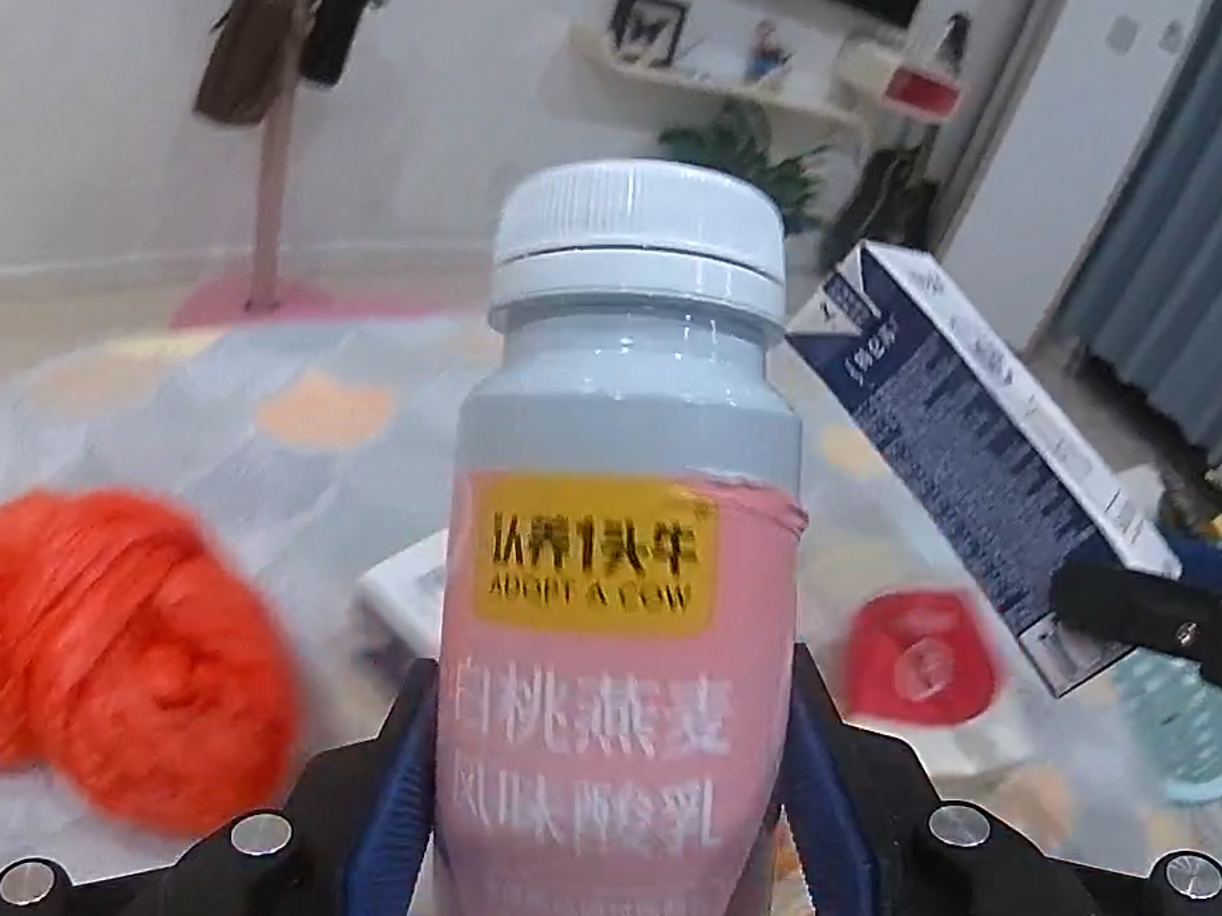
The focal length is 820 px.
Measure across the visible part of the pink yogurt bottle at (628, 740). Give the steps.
Physical size ≈ 4.2 cm
Opposite edges: (437, 736), (784, 745)
Apparent size = sqrt((784 - 437)^2 + (745 - 736)^2) = 347 px
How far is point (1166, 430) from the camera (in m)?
2.56
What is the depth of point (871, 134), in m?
2.34
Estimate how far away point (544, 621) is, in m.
0.09
